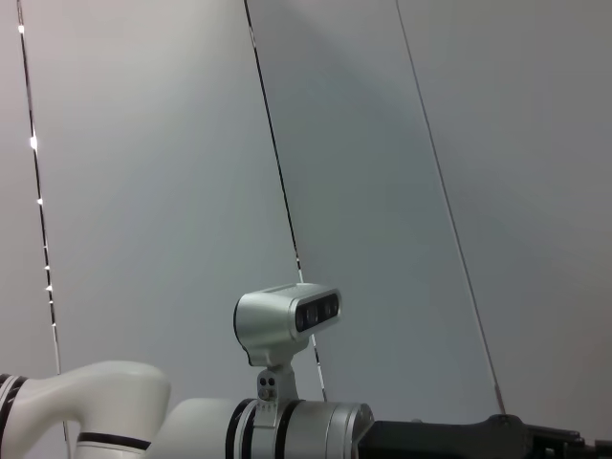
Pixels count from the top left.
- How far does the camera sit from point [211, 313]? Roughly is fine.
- That's 95 cm.
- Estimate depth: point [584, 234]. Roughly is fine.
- Roughly 54 cm from the viewpoint.
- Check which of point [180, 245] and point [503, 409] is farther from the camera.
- Point [180, 245] is more distant.
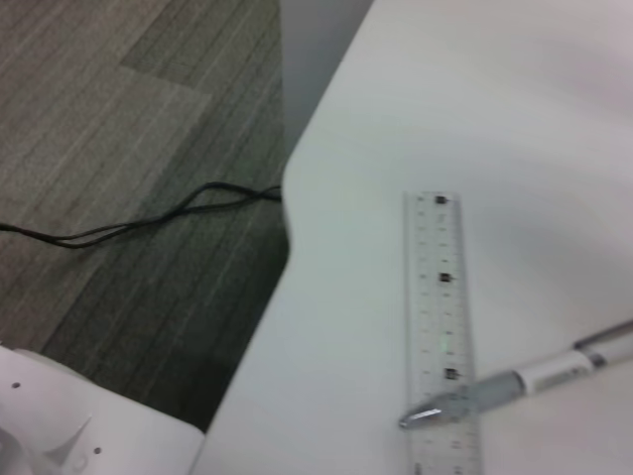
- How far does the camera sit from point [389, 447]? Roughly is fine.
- That's 25 cm.
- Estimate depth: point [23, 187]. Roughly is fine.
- Roughly 123 cm from the viewpoint.
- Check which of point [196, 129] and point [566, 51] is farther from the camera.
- Point [196, 129] is more distant.
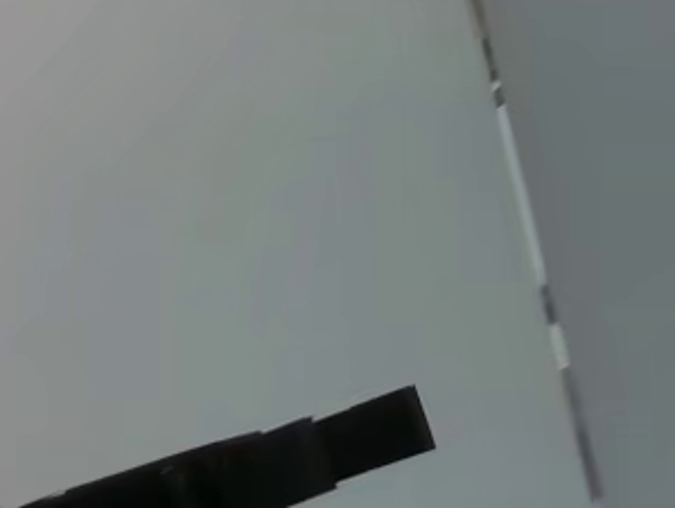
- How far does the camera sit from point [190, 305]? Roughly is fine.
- That's 85 cm.
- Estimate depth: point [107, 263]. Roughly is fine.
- Roughly 83 cm from the viewpoint.
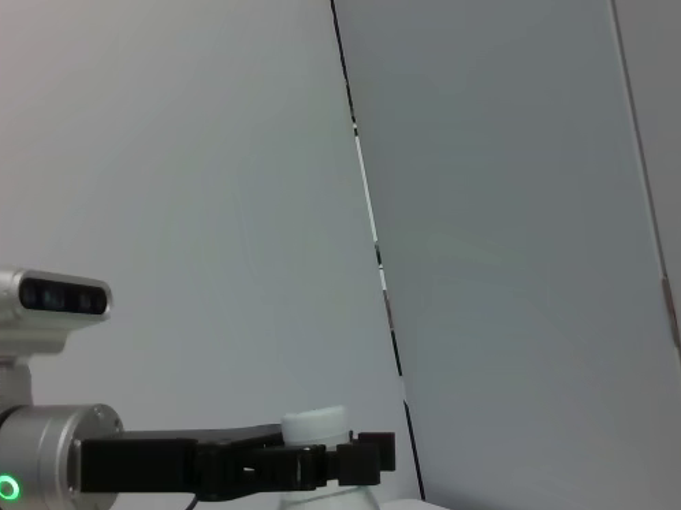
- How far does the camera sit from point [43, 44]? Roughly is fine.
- That's 80 cm.
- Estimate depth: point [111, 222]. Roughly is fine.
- Roughly 81 cm from the viewpoint.
